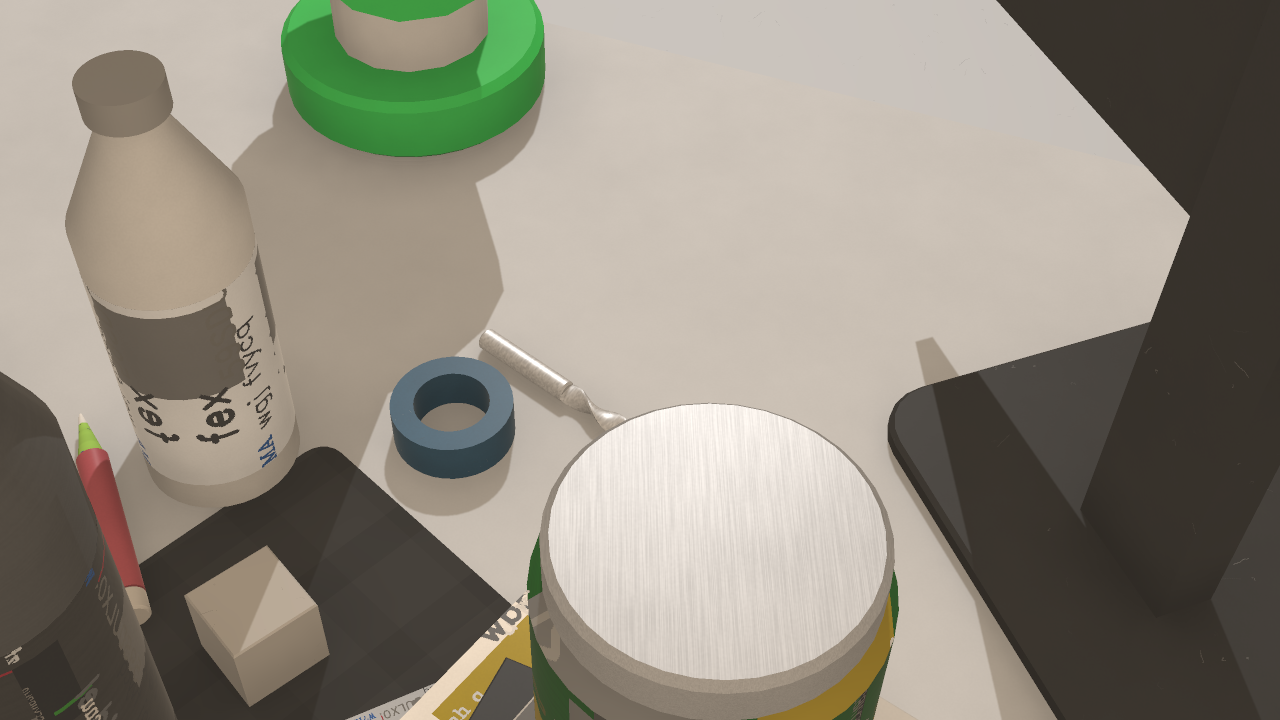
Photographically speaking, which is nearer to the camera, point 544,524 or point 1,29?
point 544,524

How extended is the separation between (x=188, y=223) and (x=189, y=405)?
84 mm

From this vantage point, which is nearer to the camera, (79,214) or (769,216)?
(79,214)

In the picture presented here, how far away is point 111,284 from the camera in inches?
21.43

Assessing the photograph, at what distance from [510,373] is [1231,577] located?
12.20 inches

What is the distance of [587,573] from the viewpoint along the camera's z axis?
333mm

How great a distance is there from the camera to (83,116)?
1.688ft

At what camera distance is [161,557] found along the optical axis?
61.9cm

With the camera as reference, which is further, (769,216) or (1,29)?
(1,29)

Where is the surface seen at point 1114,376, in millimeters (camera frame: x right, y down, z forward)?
(207, 7, 682)

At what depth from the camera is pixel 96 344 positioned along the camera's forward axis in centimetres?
69.8

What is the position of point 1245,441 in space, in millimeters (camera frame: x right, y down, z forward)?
(202, 27, 521)

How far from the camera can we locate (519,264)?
73.7 cm

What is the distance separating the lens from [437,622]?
60.1 centimetres

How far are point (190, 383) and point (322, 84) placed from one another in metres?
0.24

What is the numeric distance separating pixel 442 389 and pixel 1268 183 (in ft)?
1.13

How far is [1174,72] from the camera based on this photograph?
21.48 inches
